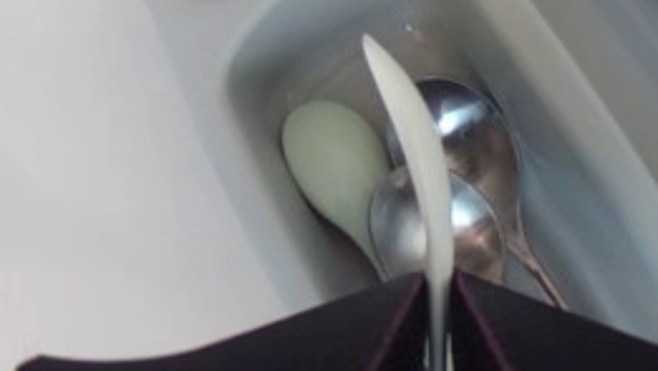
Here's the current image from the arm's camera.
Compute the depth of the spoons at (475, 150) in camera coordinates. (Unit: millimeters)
118 millimeters
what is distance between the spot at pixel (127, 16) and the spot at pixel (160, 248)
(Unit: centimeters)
7.7 centimeters
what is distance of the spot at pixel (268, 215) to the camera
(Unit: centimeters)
12.0 centimeters
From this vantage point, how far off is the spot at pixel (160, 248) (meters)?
0.163 meters
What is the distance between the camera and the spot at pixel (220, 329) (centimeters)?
15.5 centimeters
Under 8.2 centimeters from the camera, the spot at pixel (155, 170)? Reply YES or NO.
NO
